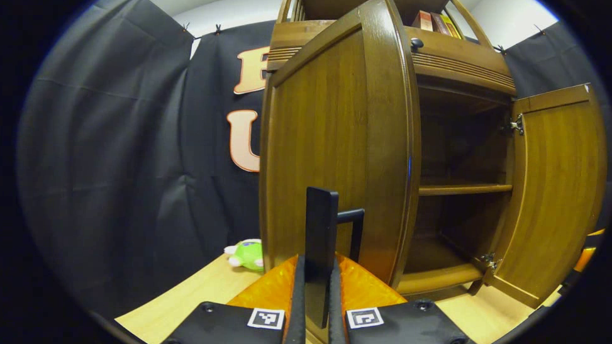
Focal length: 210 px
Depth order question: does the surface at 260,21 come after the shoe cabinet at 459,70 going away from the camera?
Yes.
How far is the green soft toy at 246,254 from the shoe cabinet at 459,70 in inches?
31.3 inches.
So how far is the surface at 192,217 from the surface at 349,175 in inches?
38.7 inches.
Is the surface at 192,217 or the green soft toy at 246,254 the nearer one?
The green soft toy at 246,254.
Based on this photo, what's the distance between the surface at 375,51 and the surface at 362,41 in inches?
1.2 inches.
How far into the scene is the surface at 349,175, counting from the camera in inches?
6.4 inches.
